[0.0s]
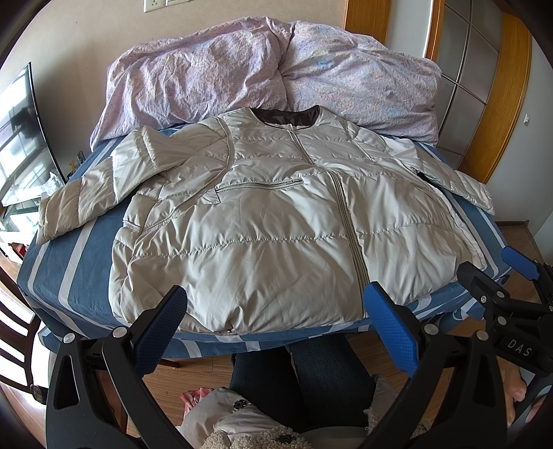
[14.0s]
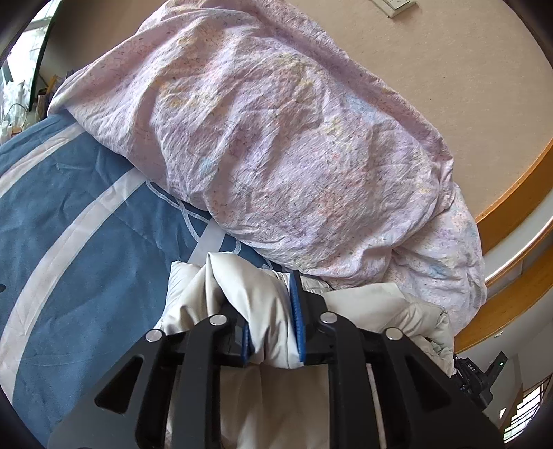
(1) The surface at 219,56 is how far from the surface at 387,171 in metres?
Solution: 0.257
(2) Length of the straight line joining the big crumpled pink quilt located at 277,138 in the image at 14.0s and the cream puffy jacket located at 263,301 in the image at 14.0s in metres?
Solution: 0.178
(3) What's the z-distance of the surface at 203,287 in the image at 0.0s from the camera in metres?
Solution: 0.185
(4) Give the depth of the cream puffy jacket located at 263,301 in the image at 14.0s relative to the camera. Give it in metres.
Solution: 0.087
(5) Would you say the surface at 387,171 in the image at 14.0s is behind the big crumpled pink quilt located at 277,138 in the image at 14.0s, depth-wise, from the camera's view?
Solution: yes
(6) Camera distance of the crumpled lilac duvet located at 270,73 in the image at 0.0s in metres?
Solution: 0.486
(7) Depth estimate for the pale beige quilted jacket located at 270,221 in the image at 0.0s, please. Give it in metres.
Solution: 0.238
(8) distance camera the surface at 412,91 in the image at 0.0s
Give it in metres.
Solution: 0.484
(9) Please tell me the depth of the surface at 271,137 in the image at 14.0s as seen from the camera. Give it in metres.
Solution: 0.212
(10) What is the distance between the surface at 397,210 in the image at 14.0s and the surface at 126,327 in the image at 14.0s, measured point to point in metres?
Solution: 0.358
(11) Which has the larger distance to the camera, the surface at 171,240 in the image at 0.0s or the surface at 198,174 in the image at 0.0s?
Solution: surface at 198,174 in the image at 0.0s
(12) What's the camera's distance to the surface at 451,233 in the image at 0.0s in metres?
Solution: 0.268
